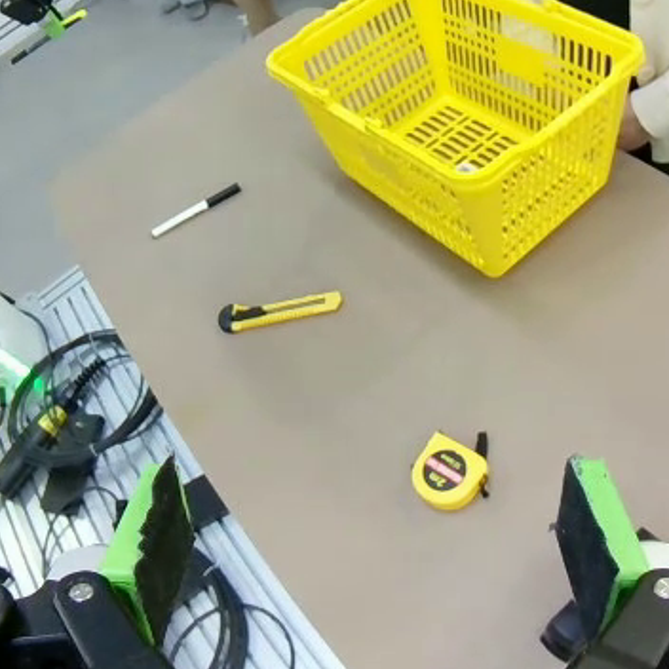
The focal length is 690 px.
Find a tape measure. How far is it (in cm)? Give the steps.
Pixel: (447, 470)
Opposite edges: (415, 460), (484, 492)
Apparent size = √((484 − 415)² + (492 − 460)²) = 76 px
Actual size ≈ 6.7 cm
Depth = focal length × actual size ÷ apparent size = 690 × 6.7 ÷ 76 = 60.8 cm
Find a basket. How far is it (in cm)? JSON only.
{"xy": [555, 166], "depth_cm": 62.7}
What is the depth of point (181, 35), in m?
3.217
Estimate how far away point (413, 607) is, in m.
0.526
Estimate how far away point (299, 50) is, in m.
0.770
